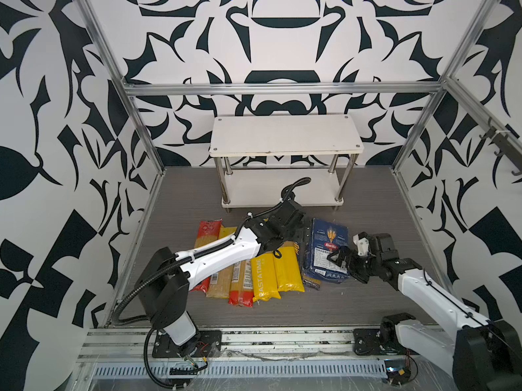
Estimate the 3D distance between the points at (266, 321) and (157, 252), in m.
0.494
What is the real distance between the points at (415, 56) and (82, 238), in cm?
127.4
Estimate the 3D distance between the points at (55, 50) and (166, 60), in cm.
30.6
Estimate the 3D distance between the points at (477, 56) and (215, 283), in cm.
113.8
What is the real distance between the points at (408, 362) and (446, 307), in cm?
35.5
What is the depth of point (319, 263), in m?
0.824
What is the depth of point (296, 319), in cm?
80.3
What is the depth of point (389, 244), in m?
0.684
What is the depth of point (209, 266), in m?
0.470
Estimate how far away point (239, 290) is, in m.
0.821
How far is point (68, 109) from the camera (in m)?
0.702
